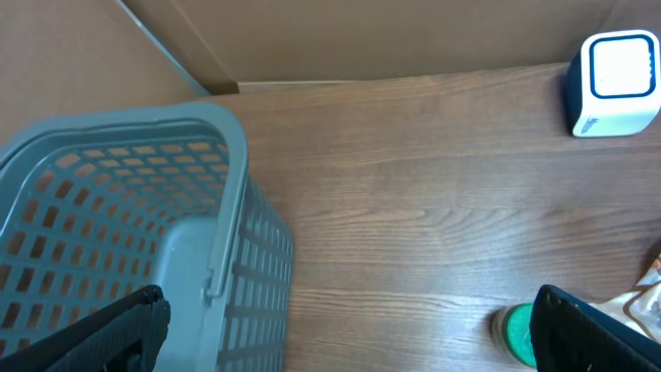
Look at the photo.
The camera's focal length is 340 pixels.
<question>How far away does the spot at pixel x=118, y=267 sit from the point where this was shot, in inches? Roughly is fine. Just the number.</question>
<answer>19</answer>
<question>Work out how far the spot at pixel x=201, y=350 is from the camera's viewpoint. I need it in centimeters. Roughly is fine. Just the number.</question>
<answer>24</answer>
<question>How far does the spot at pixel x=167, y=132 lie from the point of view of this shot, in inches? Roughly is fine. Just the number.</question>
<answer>13</answer>
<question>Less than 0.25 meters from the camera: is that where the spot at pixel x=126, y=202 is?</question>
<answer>no</answer>
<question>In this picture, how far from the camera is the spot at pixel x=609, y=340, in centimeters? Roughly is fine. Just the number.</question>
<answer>7</answer>
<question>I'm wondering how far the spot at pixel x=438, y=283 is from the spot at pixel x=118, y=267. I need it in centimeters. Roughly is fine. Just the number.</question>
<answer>45</answer>
